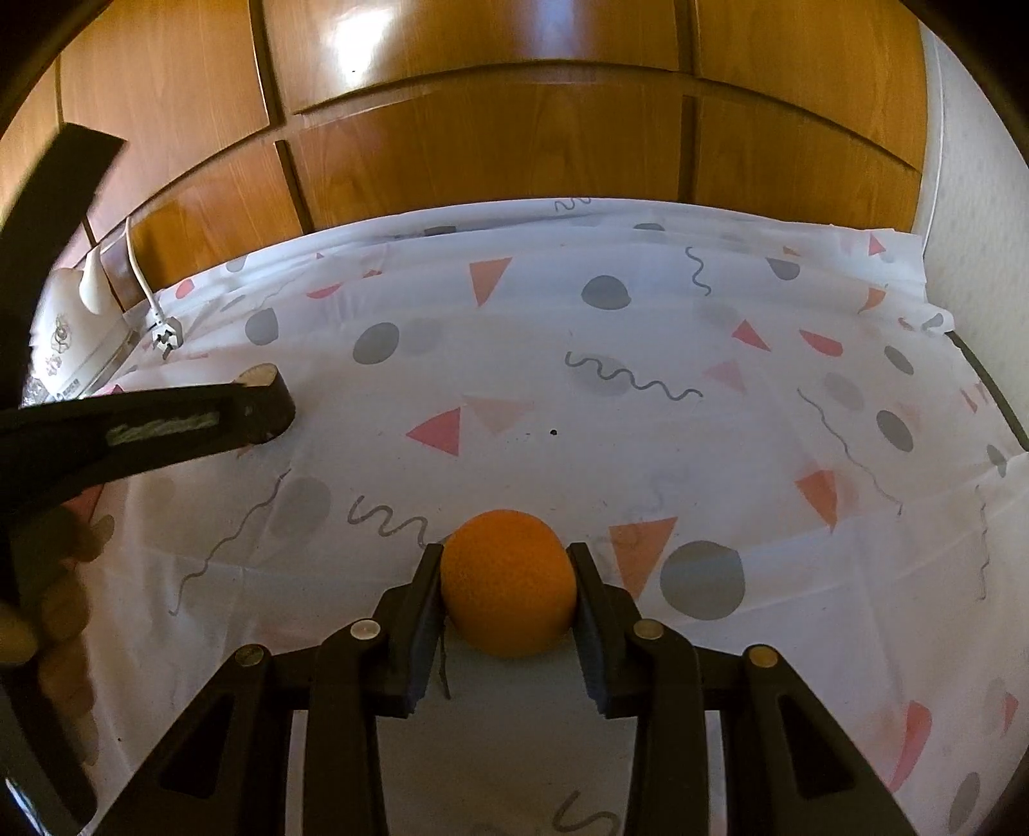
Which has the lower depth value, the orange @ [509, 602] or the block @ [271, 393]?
the orange
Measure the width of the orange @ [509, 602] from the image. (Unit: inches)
about 1.3 inches
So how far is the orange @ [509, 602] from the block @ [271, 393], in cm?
about 14.8 centimeters
